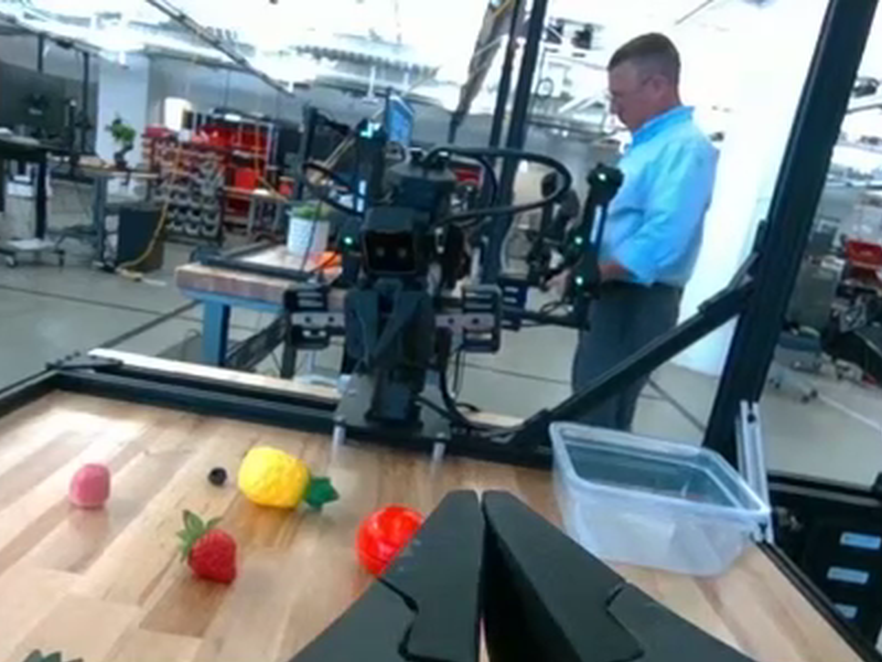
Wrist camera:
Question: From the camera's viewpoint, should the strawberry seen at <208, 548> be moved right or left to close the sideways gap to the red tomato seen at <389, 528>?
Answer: right

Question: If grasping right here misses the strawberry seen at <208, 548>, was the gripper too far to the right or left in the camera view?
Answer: right

